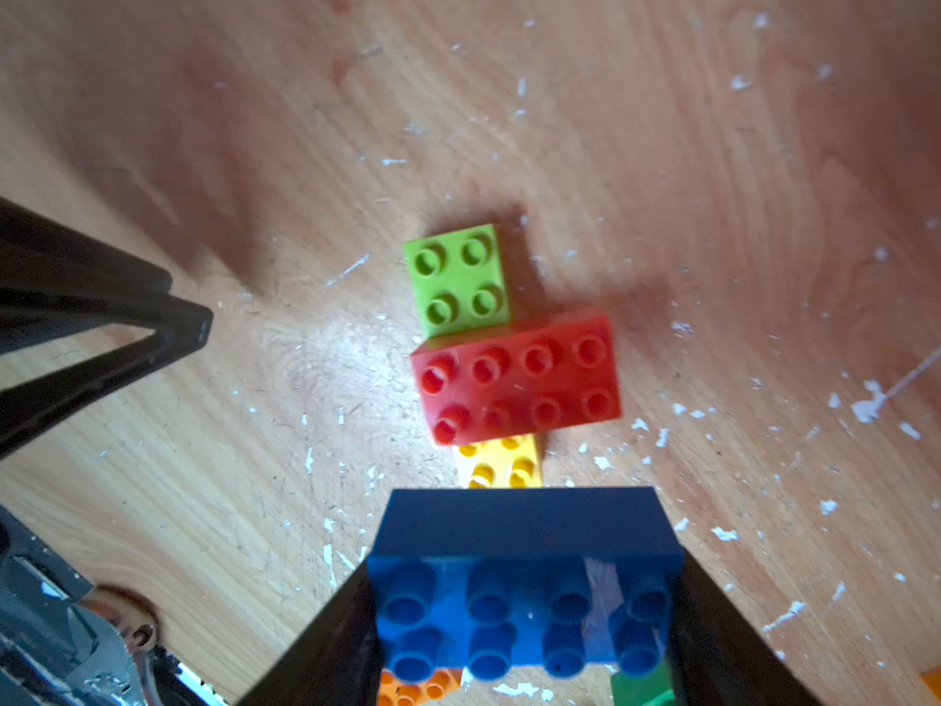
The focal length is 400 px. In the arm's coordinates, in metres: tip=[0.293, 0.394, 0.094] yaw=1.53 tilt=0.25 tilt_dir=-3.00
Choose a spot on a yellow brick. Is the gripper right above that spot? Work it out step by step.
Yellow brick: pixel (502, 462)
Where the gripper would land: (531, 570)
Error right in the image ≈ -0.014 m
Error up in the image ≈ -0.005 m (measured in the arm's xy plane; from this camera angle, the point appears above the landing spot)
Image right, in the arm's axes = (cos(yaw), sin(yaw)) = (cos(1.53), sin(1.53)) = (0.041, 0.999)
Image up, in the arm's axes = (-sin(yaw), cos(yaw)) = (-0.999, 0.041)
Move = error right * image right + error up * image up = -0.014 * (0.041, 0.999) + (-0.005) * (-0.999, 0.041) = (0.004, -0.014) m
New position = tip + move = (0.293, 0.394) + (0.004, -0.014) = (0.297, 0.380) m
Length of the move = sqrt(0.004^2 + (-0.014)^2) = 0.015 m
Lined up (within 0.02 m)? 0.015 < 0.02, so yes
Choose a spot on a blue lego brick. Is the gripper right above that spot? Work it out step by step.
Blue lego brick: pixel (584, 560)
Where the gripper would land: (531, 570)
Error right in the image ≈ 0.011 m
Error up in the image ≈ 0.015 m
Image right, in the arm's axes = (cos(yaw), sin(yaw)) = (cos(1.53), sin(1.53)) = (0.041, 0.999)
Image up, in the arm's axes = (-sin(yaw), cos(yaw)) = (-0.999, 0.041)
Move = error right * image right + error up * image up = 0.011 * (0.041, 0.999) + 0.015 * (-0.999, 0.041) = (-0.015, 0.012) m
New position = tip + move = (0.293, 0.394) + (-0.015, 0.012) = (0.278, 0.406) m
Length of the move = sqrt((-0.015)^2 + 0.012^2) = 0.019 m
Lined up (within 0.02 m)? 0.019 < 0.02, so yes
